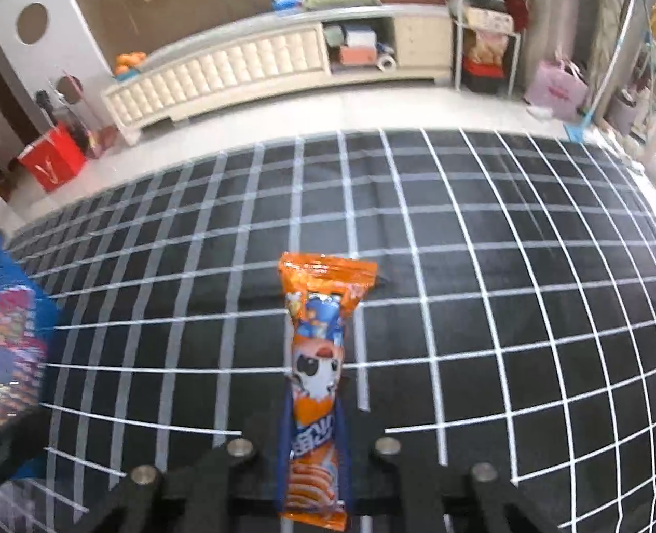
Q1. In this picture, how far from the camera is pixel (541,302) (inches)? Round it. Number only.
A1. 9

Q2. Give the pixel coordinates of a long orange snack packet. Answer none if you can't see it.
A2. (318,367)

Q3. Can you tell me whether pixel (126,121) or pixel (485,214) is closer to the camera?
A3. pixel (485,214)

